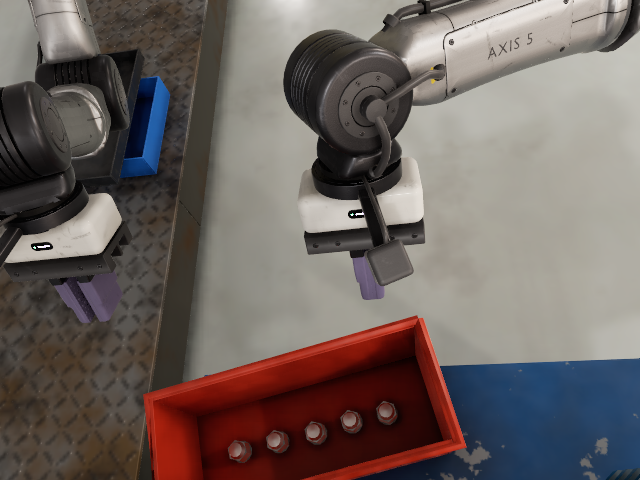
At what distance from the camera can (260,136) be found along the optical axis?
1.513m

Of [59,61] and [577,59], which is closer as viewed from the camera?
[59,61]

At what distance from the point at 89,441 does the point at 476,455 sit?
797 mm

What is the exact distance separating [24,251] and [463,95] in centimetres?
127.7

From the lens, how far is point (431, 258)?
124.9 centimetres

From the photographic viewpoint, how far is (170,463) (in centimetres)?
49.8

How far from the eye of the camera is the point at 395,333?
19.34 inches

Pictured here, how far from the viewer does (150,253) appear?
3.878ft

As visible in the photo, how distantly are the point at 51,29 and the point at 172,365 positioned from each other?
29.54 inches

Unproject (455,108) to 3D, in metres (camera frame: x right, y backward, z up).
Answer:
(0.377, -1.435, 0.366)

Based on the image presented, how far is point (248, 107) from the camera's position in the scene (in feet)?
5.159

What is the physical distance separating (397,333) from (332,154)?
20.0cm

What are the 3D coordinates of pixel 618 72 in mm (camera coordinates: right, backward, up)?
(807, -1393, 453)

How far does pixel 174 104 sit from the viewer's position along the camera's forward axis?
1.381m

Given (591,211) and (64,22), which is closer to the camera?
(64,22)

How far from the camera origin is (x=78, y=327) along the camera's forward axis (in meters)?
1.129

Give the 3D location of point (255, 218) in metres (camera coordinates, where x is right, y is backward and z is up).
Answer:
(-0.174, -1.389, 0.058)

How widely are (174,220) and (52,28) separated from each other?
61.9cm

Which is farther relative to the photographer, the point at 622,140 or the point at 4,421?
the point at 622,140

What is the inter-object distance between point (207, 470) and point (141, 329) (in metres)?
0.593

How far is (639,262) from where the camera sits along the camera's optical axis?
3.796 ft

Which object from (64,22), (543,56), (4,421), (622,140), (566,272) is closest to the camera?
(543,56)

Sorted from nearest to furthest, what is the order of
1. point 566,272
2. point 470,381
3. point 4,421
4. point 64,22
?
point 470,381 < point 64,22 < point 4,421 < point 566,272
